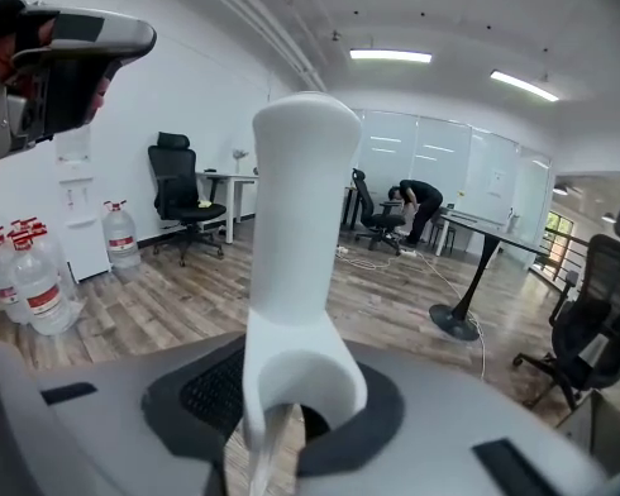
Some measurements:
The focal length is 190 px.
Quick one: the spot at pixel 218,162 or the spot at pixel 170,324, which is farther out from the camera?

spot at pixel 218,162

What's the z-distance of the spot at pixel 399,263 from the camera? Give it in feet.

7.1

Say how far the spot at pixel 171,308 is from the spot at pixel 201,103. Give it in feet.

6.8

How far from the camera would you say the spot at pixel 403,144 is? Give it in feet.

10.6

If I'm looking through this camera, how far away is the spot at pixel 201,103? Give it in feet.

5.1

